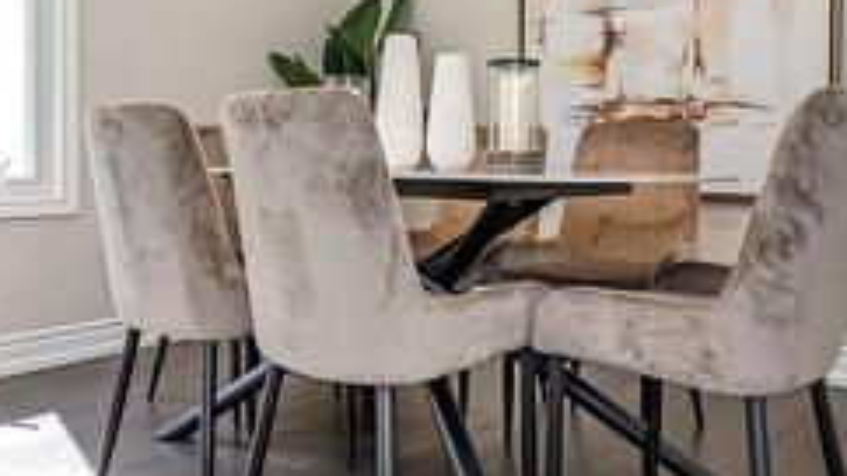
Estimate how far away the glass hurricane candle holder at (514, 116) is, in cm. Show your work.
Edge pixels: (514, 56), (516, 163)
Actual size ≈ 30.0 cm
Apparent size = √((516 − 514)² + (163 − 56)²) = 107 px
Focal length ≈ 780 px
Distance from the camera = focal length × actual size ÷ apparent size = 780 × 30.0 ÷ 107 = 218.7 cm
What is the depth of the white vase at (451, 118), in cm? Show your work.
Edge pixels: (451, 52), (451, 171)
Actual size ≈ 32.0 cm
Apparent size = 171 − 52 = 119 px
Distance from the camera = focal length × actual size ÷ apparent size = 780 × 32.0 ÷ 119 = 209.7 cm
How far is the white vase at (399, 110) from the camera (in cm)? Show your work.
Edge pixels: (399, 33), (399, 169)
Actual size ≈ 38.8 cm
Apparent size = 169 − 33 = 136 px
Distance from the camera = focal length × actual size ÷ apparent size = 780 × 38.8 ÷ 136 = 222.5 cm
